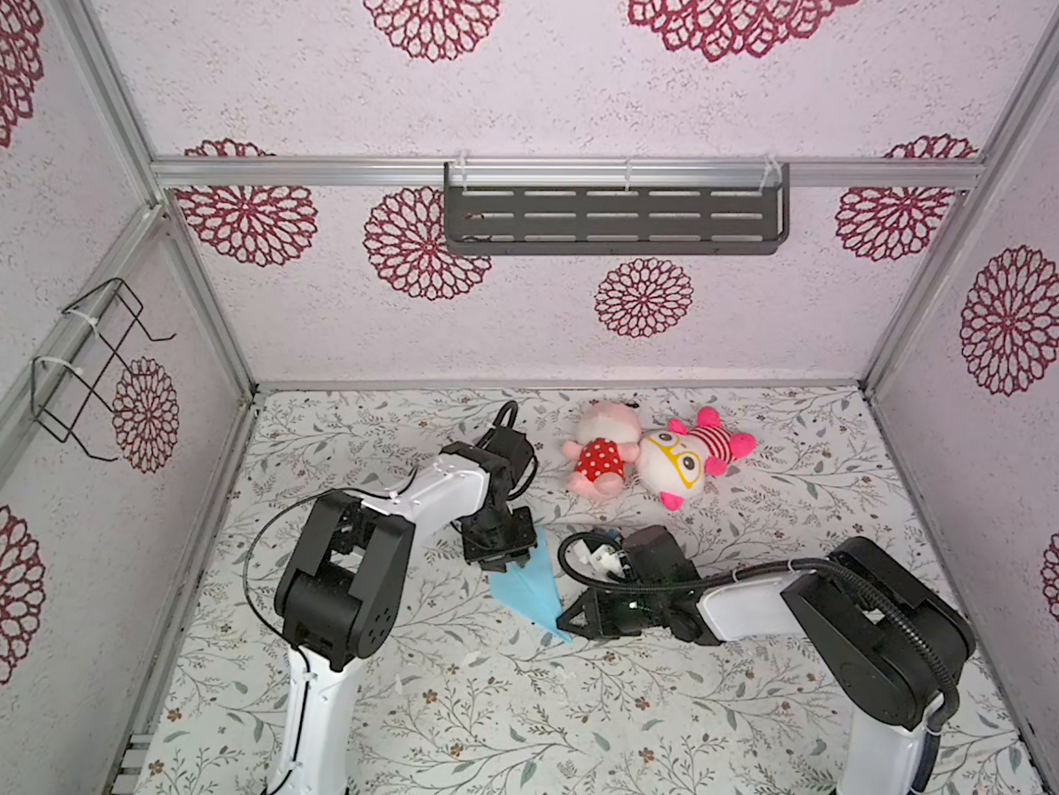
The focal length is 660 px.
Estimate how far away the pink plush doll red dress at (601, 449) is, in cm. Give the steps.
Endpoints: (578, 495), (624, 403)
Actual span ≈ 17.5 cm
Apparent span = √((624 − 578)² + (495 − 403)²) = 103 px
Depth = focal length × actual span ÷ apparent span = 660 × 17.5 ÷ 103 = 112.1 cm
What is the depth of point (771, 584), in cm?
61.9
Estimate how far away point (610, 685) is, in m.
0.89
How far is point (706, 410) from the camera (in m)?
1.12
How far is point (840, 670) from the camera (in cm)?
53.7
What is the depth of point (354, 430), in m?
1.18
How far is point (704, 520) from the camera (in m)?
1.05
